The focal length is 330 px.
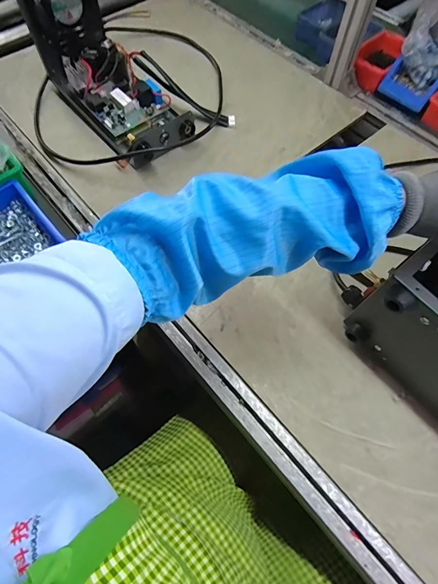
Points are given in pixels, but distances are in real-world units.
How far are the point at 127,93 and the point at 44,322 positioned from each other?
66.4cm

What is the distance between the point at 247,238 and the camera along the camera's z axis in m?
0.263

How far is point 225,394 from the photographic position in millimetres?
457

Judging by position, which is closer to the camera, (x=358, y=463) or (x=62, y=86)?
(x=358, y=463)

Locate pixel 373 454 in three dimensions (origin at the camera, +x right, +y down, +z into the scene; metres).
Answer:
(0.198, 0.207, 0.422)

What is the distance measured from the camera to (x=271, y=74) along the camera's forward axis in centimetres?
75.3

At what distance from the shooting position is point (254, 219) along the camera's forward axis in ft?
0.844

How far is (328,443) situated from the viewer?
0.428m

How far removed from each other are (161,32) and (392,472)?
3.210ft

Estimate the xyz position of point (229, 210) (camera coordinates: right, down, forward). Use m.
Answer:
(0.008, -0.063, 0.255)

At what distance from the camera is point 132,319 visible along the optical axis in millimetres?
231

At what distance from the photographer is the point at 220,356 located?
18.86 inches

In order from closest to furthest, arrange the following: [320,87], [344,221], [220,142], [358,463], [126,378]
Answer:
[344,221], [358,463], [220,142], [320,87], [126,378]

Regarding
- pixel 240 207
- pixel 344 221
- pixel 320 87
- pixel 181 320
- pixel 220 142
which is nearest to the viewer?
pixel 240 207

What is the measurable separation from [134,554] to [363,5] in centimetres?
87.2

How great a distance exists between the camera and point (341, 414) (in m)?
0.445

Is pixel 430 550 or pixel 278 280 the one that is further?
pixel 278 280

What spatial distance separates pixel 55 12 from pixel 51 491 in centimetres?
78.5

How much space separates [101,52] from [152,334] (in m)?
0.619

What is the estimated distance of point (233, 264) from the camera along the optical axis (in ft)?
0.879

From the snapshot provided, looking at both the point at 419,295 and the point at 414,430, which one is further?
the point at 414,430

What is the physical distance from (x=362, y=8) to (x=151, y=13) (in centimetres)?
48.5

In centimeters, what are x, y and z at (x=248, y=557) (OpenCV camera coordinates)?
(4.0, 36.3, 45.1)
